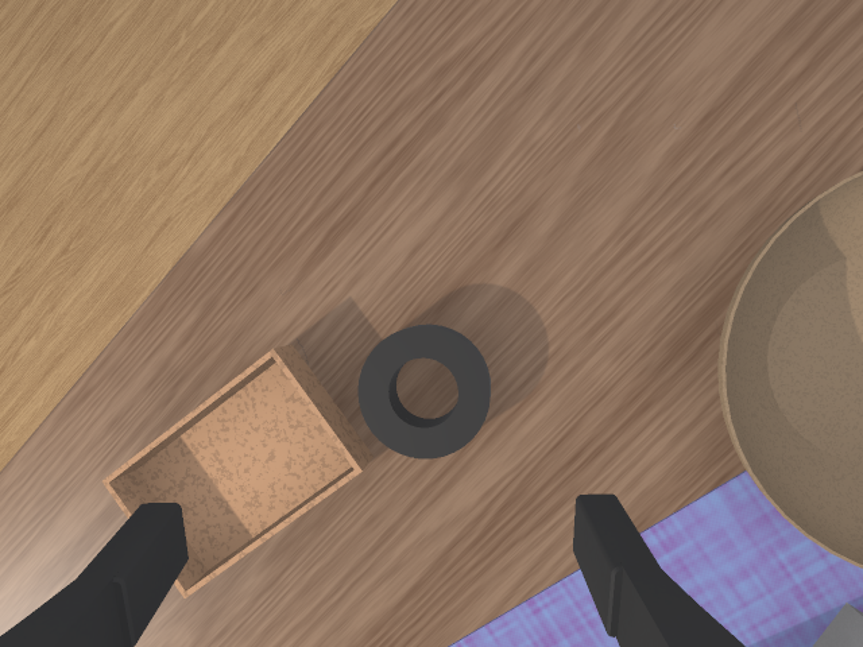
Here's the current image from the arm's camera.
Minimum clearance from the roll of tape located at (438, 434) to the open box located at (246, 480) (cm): 1.3 centimeters
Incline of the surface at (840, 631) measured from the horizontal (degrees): 90°
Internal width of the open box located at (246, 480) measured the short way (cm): 6.4 centimeters
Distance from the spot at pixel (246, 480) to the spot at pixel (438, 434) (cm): 10.6 centimeters
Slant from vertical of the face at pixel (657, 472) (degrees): 90°
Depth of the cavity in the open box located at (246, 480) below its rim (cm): 2.1 centimeters
